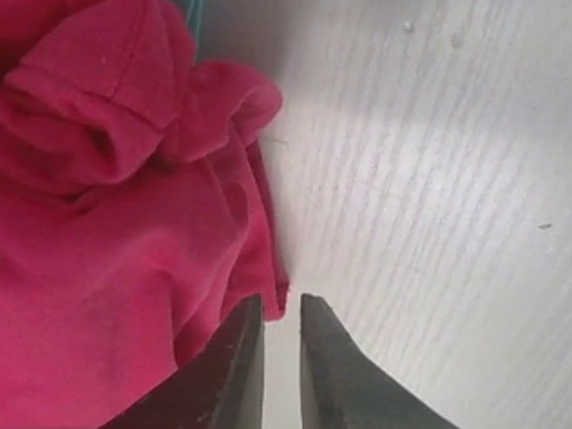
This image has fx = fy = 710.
<question>Which lies at the greater depth: the spot at pixel <89, 210> or the spot at pixel <348, 47>?
A: the spot at pixel <348, 47> B: the spot at pixel <89, 210></question>
<answer>A</answer>
<question>I'm checking: the spot at pixel <4, 308> further than 9.4 in from the camera?
A: No B: Yes</question>
<answer>A</answer>
<question>Which one is less deep in the scene, the spot at pixel <509, 35> or the spot at pixel <308, 102>?
A: the spot at pixel <308, 102> B: the spot at pixel <509, 35></question>
<answer>B</answer>
<question>the depth at the spot at pixel <209, 283>?
A: 14.2 in B: 1.4 in C: 3.0 in D: 6.5 in</question>
<answer>D</answer>
<question>depth from camera for the spot at pixel <4, 420>
A: 6.9 in B: 10.1 in C: 4.8 in</question>
<answer>A</answer>
